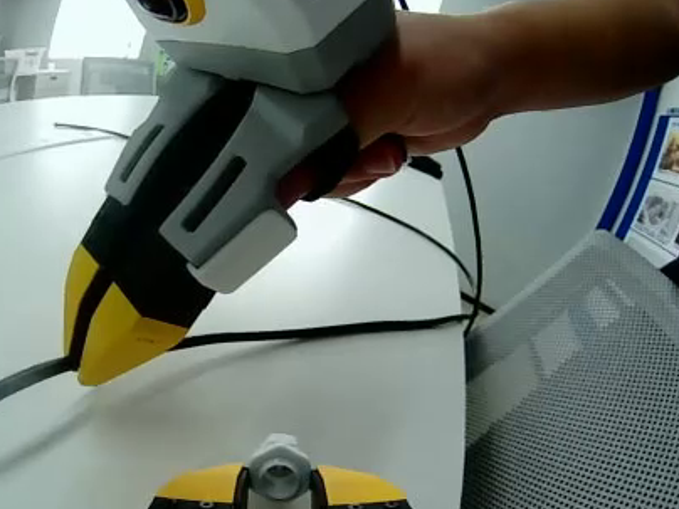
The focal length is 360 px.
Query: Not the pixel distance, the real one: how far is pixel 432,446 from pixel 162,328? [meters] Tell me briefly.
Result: Close to 0.162m.
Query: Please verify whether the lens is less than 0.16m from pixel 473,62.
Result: Yes
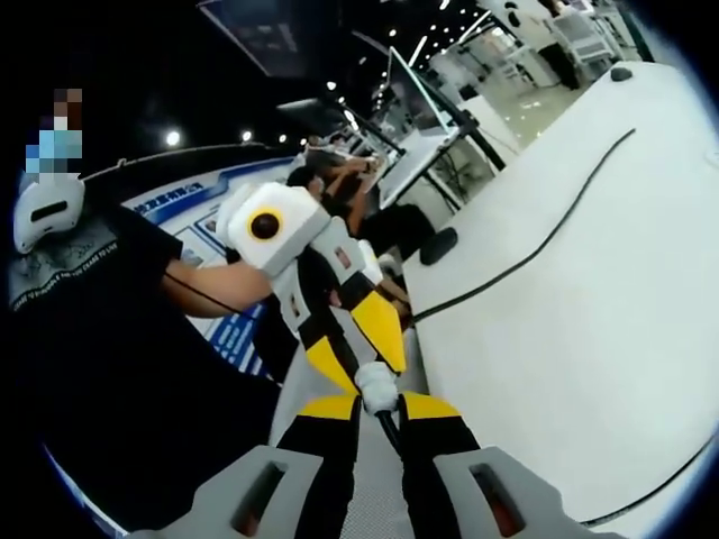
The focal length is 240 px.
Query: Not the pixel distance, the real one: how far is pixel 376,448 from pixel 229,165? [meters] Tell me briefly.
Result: Close to 3.553m.
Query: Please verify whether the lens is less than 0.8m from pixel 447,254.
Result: Yes
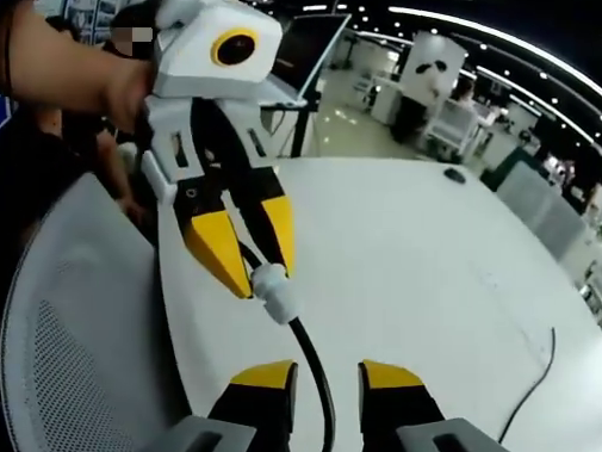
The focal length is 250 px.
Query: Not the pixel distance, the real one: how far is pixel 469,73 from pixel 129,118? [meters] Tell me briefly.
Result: Close to 6.423m.
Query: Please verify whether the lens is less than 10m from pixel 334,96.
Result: Yes
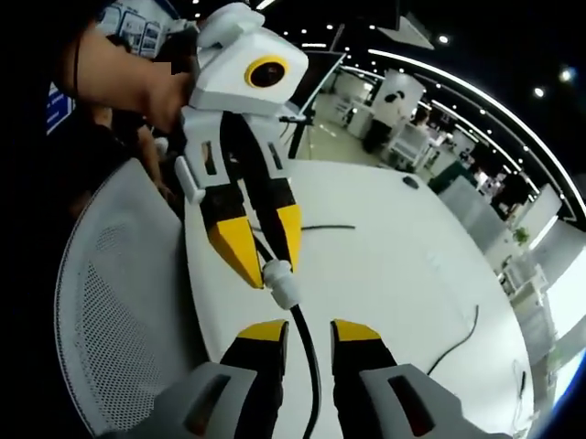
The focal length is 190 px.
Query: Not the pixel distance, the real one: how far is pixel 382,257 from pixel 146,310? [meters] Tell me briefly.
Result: Close to 0.472m.
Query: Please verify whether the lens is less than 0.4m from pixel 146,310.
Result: Yes
